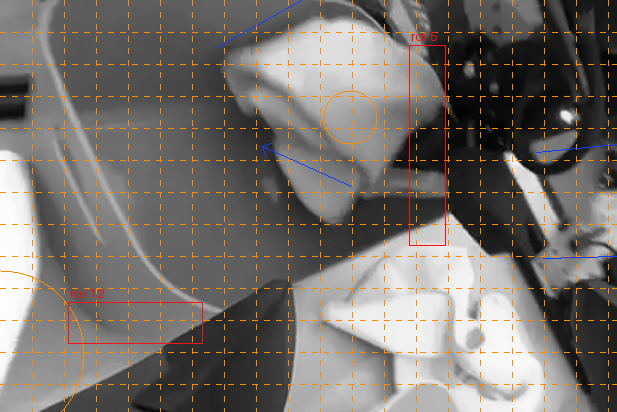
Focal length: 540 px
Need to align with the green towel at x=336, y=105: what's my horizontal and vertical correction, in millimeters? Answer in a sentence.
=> Lining up the fingers on the green towel at x=336, y=105 means moving them 44 mm left and 5 mm up.
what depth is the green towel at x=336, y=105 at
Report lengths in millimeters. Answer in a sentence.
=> The estimated depth of the green towel at x=336, y=105 from the camera is 346 mm.
